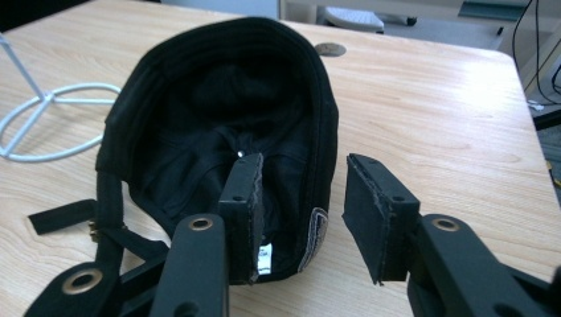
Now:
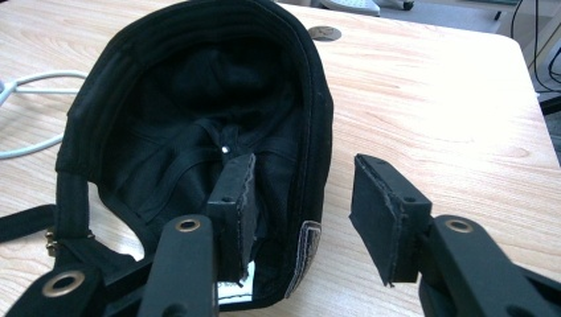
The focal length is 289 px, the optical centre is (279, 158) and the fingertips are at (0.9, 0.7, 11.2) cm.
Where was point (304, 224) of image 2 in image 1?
[314, 210]
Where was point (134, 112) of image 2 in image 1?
[160, 121]
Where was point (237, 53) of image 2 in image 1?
[252, 68]
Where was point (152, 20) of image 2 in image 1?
[179, 40]
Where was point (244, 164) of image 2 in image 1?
[252, 163]
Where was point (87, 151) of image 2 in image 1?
[121, 153]
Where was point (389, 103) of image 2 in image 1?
[390, 113]
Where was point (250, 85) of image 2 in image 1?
[264, 96]
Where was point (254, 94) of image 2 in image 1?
[267, 105]
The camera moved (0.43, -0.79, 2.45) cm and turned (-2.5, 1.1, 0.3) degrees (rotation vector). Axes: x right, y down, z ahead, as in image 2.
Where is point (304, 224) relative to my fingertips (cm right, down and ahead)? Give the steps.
Match in image 1: (314, 210)
Lens distortion: small
Corrected for the turn = (314, 210) rotated by (2.5, -1.1, -0.3) degrees = (308, 197)
Disparity in y = 197 - 224 = -27 px
Pixels from centre = 197 - 158 = 39 px
Depth = (focal length * move down - pixels from centre * move ahead) / disparity = (289 * (-0.79) - 39 * 2.45) / (-27) = (-228.31 - 95.55) / (-27) = -323.86 / (-27) = 12.0 cm
Right of the camera = (x - centre x) * depth / focal length = (304 - 279) * 12.0 / 289 = 1.0 cm
Down from the camera = (y - centre y) * depth / focal length = (224 - 158) * 12.0 / 289 = 2.7 cm
Offset = (right, down, depth) - fingertips = (1.0, 2.7, 12.0) - (0.9, 0.7, 11.2) = (0.1, 2.0, 0.8) cm
Between the fingers? no
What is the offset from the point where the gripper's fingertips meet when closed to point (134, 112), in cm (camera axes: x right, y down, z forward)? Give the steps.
Match in image 1: (160, 121)
Lens distortion: small
Corrected for the turn = (160, 121) rotated by (2.5, -1.1, -0.3) degrees = (152, 108)
Disparity in x = 152 - 134 = 18 px
Pixels from centre = 152 - 279 = -127 px
Depth = (focal length * move right - pixels from centre * move ahead) / disparity = (289 * 0.43 - (-127) * 2.45) / 18 = (124.27 - (-311.15)) / 18 = 435.42 / 18 = 24.2 cm
Right of the camera ~ -12.3 cm
Down from the camera ~ -3.8 cm
Offset = (right, down, depth) - fingertips = (-12.3, -3.8, 24.2) - (0.9, 0.7, 11.2) = (-13.2, -4.5, 13.0) cm
Between the fingers? no
